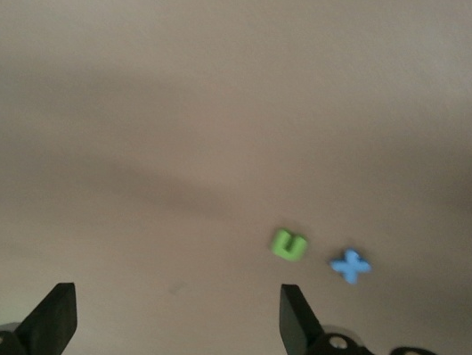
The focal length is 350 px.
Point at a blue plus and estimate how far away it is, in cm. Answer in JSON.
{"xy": [354, 263], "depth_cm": 29.2}
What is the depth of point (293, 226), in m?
0.302
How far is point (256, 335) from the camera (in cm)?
33.9
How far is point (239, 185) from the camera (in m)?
0.302
